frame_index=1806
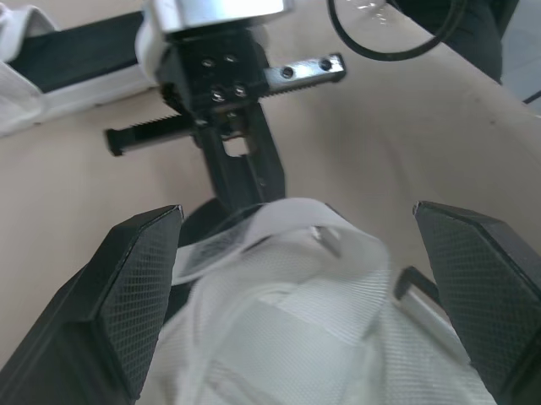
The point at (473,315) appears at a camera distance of 75 mm.
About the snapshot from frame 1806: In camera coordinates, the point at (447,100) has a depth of 260 mm.
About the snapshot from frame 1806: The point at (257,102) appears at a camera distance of 159 mm.
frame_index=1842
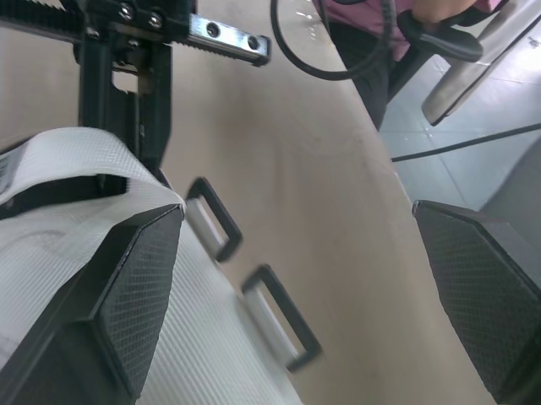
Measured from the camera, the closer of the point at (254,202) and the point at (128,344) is the point at (128,344).
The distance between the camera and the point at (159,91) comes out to 140 mm.
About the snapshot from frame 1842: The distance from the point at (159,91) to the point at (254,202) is 102 mm.
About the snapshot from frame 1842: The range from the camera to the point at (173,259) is 94 mm.
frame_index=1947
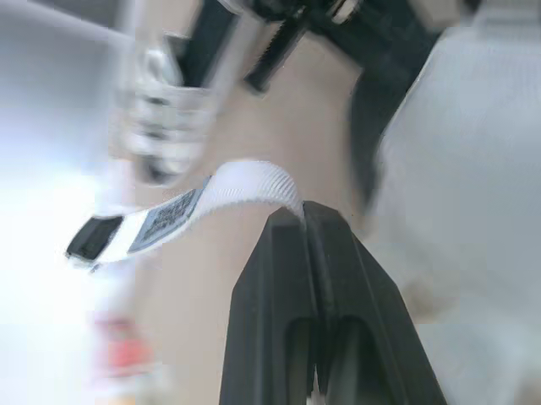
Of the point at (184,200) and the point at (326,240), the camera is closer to the point at (326,240).
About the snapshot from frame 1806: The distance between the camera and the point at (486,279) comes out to 69 mm.
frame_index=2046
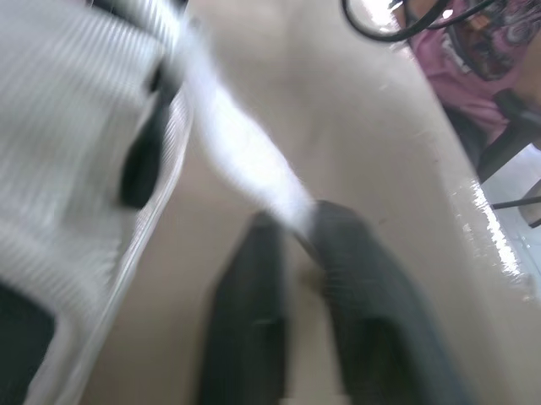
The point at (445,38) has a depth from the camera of 771 mm.
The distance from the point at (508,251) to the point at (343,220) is 171 mm.
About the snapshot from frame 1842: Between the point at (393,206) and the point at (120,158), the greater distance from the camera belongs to the point at (393,206).
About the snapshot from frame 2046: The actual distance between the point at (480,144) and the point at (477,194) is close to 672 mm.
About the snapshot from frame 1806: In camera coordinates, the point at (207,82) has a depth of 140 mm.
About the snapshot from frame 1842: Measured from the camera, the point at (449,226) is 83 mm away.
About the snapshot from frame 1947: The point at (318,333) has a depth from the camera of 61 mm.
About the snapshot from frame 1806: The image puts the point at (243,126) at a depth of 164 mm.
